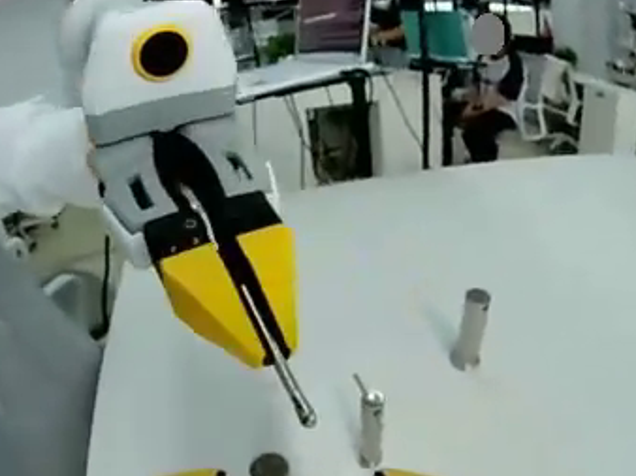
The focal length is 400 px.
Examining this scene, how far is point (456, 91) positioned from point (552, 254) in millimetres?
2311

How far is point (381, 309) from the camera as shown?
0.362m

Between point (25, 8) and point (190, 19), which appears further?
point (25, 8)

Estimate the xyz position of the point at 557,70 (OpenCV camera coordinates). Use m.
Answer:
(1.923, -1.399, 2.582)

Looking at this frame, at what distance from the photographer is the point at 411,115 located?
2.114m

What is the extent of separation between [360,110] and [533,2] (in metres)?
4.899

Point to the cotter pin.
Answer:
(292, 382)

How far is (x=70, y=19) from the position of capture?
0.472ft

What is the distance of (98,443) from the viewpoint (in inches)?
9.49

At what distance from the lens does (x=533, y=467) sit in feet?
0.665

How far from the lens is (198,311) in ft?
0.407

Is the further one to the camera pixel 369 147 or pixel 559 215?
pixel 369 147

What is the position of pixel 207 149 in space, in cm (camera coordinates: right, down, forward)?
(-5.0, -4.2, 17.9)

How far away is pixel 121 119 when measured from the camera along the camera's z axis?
16.1 cm

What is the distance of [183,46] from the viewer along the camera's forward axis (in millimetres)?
153

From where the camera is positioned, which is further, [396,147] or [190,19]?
[396,147]

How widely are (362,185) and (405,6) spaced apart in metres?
1.556

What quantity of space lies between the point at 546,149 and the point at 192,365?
10.410 feet
